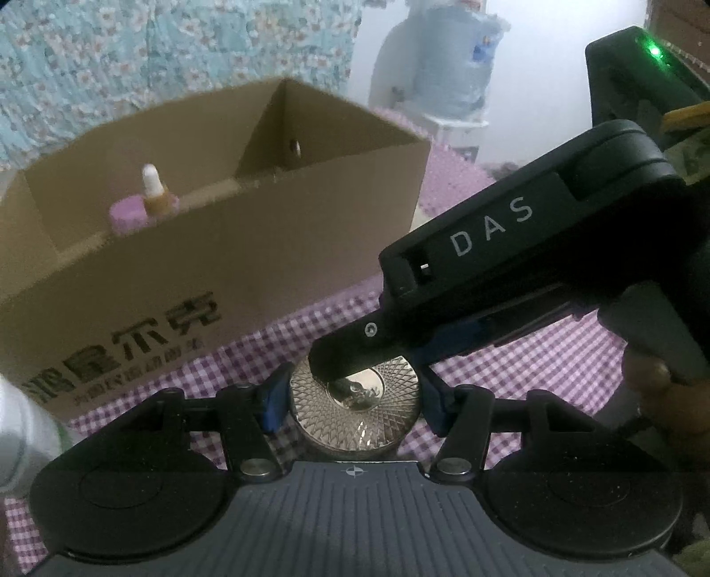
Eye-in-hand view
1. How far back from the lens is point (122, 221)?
Roughly 0.233 m.
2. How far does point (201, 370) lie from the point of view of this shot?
Roughly 0.191 m.
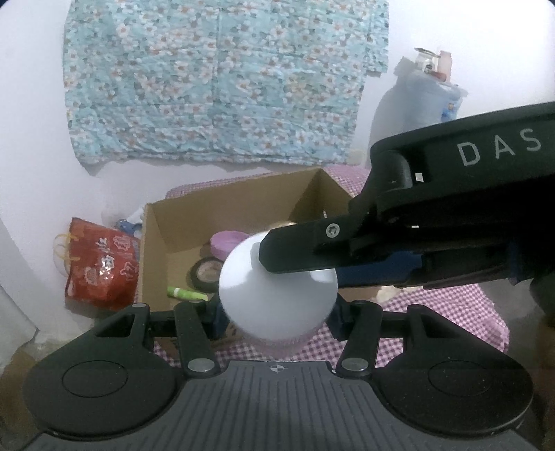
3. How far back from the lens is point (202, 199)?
Roughly 0.396 m.
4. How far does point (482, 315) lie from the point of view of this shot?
Roughly 0.311 m.
